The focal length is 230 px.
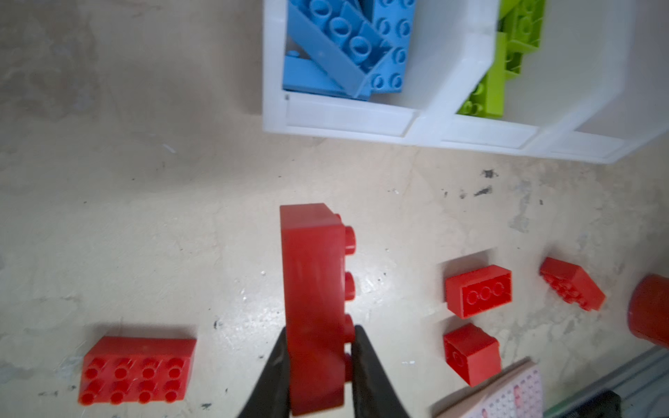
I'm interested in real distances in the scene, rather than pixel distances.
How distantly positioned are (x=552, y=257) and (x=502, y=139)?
190 mm

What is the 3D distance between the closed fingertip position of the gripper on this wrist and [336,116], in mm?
123

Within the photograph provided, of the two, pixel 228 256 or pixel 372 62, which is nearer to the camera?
pixel 372 62

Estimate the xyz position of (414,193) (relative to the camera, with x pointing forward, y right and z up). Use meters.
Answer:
(0.225, 0.089, 0.007)

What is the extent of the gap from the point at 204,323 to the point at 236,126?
0.148 metres

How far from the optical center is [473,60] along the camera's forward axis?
0.447 feet

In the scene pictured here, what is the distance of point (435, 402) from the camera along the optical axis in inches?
10.15

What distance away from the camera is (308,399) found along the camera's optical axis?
0.080 m

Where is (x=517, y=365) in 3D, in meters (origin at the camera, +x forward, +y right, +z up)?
(0.286, 0.240, -0.187)

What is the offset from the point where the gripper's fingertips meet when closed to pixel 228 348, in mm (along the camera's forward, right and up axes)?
(100, -76, -63)

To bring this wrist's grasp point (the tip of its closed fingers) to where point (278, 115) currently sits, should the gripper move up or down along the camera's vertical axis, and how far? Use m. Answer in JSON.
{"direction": "up", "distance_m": 0.102}

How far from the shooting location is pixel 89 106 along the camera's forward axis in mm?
156

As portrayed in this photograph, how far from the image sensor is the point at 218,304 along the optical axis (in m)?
0.189

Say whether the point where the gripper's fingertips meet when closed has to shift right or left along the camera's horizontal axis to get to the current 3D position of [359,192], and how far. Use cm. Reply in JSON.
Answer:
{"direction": "right", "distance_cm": 3.4}

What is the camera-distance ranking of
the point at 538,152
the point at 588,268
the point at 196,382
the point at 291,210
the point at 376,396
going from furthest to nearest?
the point at 588,268 → the point at 538,152 → the point at 196,382 → the point at 291,210 → the point at 376,396

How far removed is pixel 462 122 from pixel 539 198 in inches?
7.06

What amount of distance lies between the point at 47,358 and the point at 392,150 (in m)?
0.301

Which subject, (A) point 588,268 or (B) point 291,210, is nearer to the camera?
(B) point 291,210

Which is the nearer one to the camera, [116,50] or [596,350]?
[116,50]

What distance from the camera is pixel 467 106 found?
19.5 cm

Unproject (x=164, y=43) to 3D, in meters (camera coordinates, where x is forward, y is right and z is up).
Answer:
(0.163, -0.109, 0.104)

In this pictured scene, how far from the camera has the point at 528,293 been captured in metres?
0.279

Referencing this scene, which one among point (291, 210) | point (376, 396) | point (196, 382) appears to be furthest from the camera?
point (196, 382)

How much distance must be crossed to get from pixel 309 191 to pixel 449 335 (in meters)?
0.210

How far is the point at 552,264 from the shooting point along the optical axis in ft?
0.894

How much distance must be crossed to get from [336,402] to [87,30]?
242 mm

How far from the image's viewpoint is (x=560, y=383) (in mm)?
310
